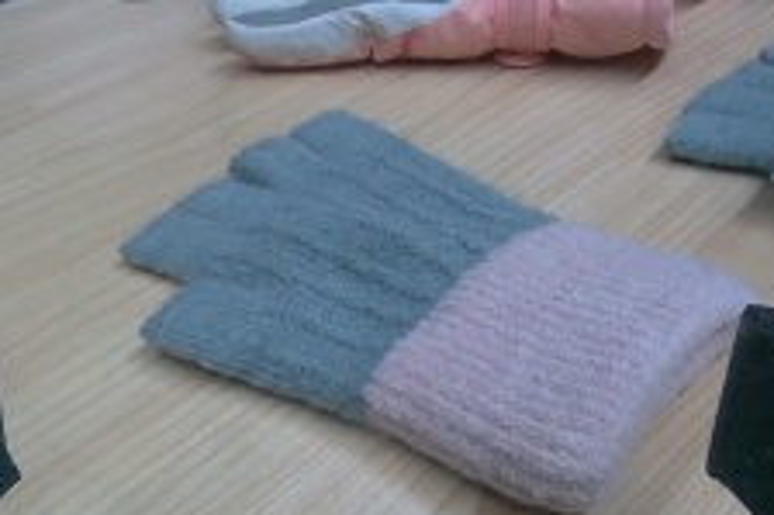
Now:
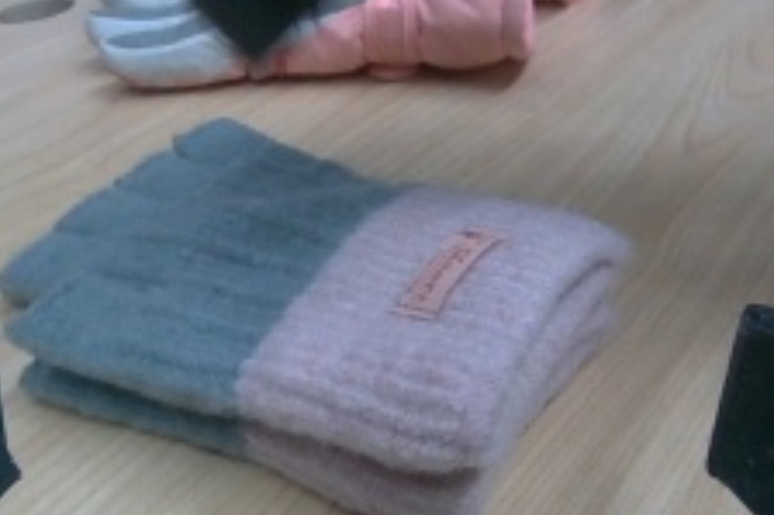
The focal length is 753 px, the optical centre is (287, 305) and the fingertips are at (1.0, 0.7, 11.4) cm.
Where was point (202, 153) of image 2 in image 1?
[320, 144]
